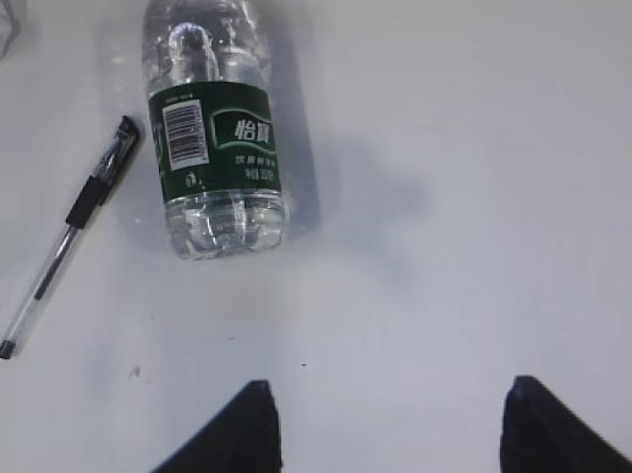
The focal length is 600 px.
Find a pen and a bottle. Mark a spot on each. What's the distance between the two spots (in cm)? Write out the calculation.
Pen: at (104, 176), depth ≈ 34.0 cm
Bottle: at (204, 51), depth ≈ 29.7 cm
Gap across the image ≈ 8.9 cm
Depth gap = 34.0 - 29.7 = 4.3 cm
Total distance = √(gap across the image² + depth gap²) = √(8.9² + 4.3²) = 9.9 cm
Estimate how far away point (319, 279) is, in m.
0.353
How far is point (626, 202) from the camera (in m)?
0.360
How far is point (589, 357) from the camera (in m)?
0.358
